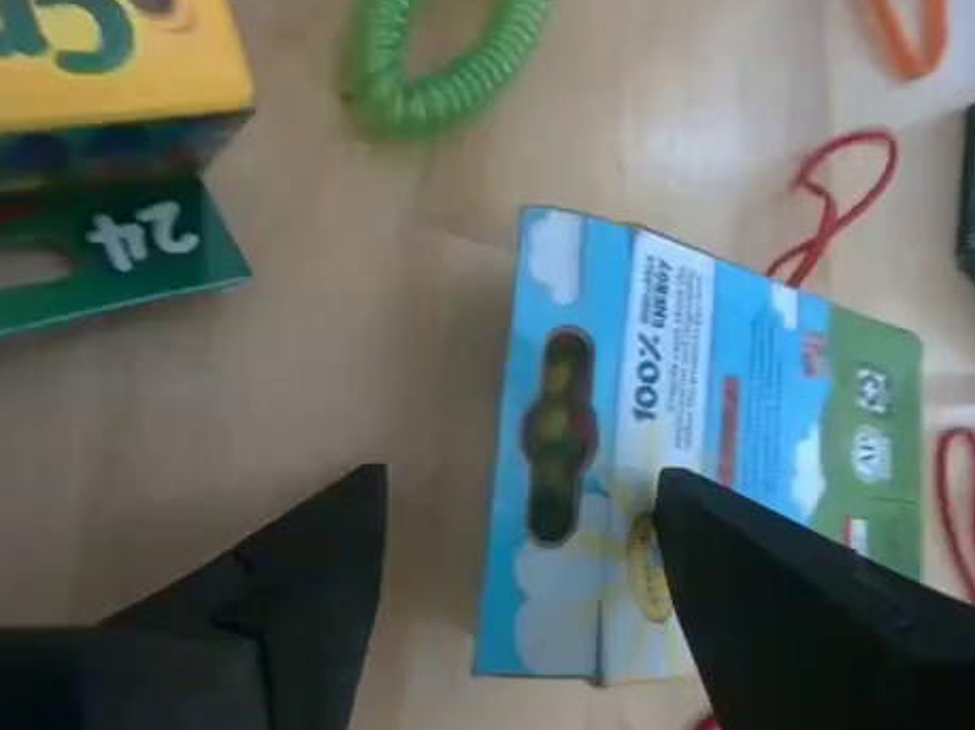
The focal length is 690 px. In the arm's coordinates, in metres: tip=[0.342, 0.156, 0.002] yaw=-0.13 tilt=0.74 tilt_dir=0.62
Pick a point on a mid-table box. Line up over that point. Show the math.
Mid-table box: at (690, 443)
Spot straight below the gripper: (539, 491)
Offset right in the picture ≈ 0.025 m
Offset up in the picture ≈ 0.007 m
Picture right, in the arm's axes = (cos(yaw), sin(yaw)) = (cos(-0.13), sin(-0.13)) = (0.992, -0.130)
Picture up, in the arm's axes = (-sin(yaw), cos(yaw)) = (0.130, 0.992)
Move = offset right × picture right + offset up × picture up = 0.025 × (0.992, -0.130) + 0.007 × (0.130, 0.992) = (0.026, 0.004) m
Goal = tip + move = (0.342, 0.156) + (0.026, 0.004) = (0.368, 0.160) m
Distance to move = √(0.026² + 0.004²) = 0.026 m
Lined up before the move (within 0.02 m)? 0.026 ≥ 0.02, so no
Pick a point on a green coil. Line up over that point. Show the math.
Green coil: at (445, 41)
Spot straight below the gripper: (539, 491)
Offset right in the picture ≈ -0.008 m
Offset up in the picture ≈ 0.082 m
Picture right, in the arm's axes = (cos(yaw), sin(yaw)) = (cos(-0.13), sin(-0.13)) = (0.992, -0.130)
Picture up, in the arm's axes = (-sin(yaw), cos(yaw)) = (0.130, 0.992)
Move = offset right × picture right + offset up × picture up = -0.008 × (0.992, -0.130) + 0.082 × (0.130, 0.992) = (0.003, 0.082) m
Goal = tip + move = (0.342, 0.156) + (0.003, 0.082) = (0.345, 0.238) m
Distance to move = √(0.003² + 0.082²) = 0.082 m
Lined up before the move (within 0.02 m)? 0.082 ≥ 0.02, so no
